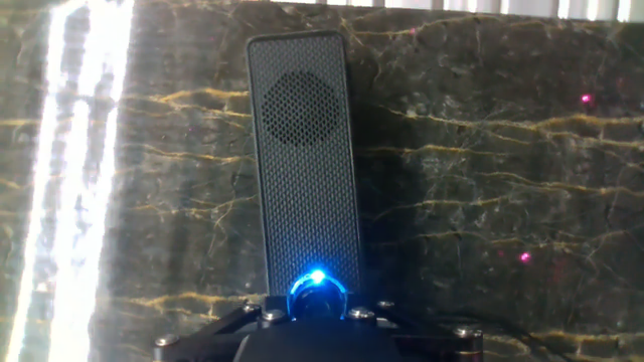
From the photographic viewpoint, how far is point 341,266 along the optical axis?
25.9 cm

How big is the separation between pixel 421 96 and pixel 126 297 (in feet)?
0.82

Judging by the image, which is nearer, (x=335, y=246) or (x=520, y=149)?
(x=335, y=246)

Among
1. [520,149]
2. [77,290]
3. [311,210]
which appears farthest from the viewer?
[77,290]

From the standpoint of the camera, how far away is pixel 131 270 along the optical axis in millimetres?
322

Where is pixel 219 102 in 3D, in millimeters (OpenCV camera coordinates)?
(-73, -52, 315)

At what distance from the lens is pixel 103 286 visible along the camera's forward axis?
1.062ft

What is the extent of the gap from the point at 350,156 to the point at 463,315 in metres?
0.14

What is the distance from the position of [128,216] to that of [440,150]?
222mm

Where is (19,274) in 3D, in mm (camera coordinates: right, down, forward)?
(-219, 70, 327)

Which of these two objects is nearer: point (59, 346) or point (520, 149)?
point (520, 149)

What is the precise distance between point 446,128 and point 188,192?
0.600ft

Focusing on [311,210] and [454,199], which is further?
[454,199]

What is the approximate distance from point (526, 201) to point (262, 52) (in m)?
0.20

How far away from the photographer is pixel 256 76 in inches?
10.19

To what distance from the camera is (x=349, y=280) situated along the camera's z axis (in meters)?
0.26

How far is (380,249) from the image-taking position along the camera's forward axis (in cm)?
31.2

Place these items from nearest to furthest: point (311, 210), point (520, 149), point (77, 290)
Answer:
point (311, 210), point (520, 149), point (77, 290)

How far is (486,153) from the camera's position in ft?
1.00

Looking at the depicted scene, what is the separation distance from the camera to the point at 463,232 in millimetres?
308

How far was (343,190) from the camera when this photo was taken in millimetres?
257

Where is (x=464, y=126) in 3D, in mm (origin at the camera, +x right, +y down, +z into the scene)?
(94, -34, 306)

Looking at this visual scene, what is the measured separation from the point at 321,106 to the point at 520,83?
14.2 centimetres
